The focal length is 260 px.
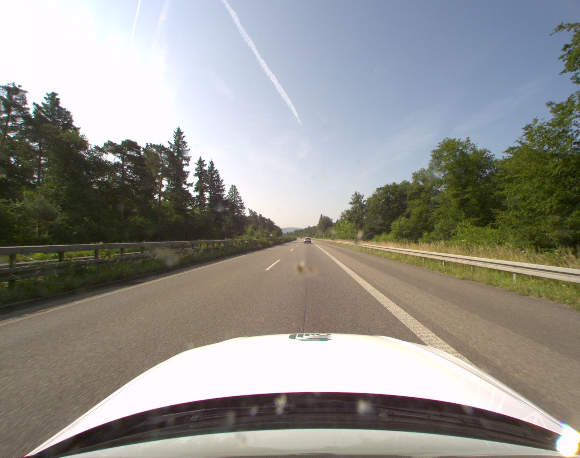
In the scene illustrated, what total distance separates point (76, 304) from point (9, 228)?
33023 mm

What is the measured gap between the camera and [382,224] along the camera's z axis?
227 ft

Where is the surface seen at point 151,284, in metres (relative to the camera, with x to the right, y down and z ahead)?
(-4.78, 1.93, 9.24)

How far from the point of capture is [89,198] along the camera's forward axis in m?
40.9

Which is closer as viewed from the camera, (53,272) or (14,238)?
(53,272)

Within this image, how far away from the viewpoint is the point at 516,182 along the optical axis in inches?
755

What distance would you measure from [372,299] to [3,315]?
813cm

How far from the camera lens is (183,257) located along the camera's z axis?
46.7 ft

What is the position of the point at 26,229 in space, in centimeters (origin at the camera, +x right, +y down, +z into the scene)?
(-2995, 16, 3149)

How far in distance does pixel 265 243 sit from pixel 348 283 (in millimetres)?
33257

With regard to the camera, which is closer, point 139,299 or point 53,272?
point 139,299

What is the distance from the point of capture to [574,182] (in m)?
16.8

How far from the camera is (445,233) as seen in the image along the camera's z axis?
140 ft

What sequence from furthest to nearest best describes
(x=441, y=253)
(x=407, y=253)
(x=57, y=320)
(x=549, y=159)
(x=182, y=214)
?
(x=182, y=214) > (x=549, y=159) > (x=407, y=253) > (x=441, y=253) > (x=57, y=320)

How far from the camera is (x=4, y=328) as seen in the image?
4.86m

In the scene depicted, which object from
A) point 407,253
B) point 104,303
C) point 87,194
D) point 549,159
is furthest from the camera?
point 87,194

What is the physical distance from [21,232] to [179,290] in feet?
110

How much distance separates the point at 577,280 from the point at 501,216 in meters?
17.6

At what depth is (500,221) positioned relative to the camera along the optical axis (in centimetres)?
1807

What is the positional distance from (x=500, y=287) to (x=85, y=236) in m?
47.5

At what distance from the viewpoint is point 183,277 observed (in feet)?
35.8

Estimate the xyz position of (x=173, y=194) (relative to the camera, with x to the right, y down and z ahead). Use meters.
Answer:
(-26.24, -7.65, 60.68)

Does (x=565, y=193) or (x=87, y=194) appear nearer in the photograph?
(x=565, y=193)
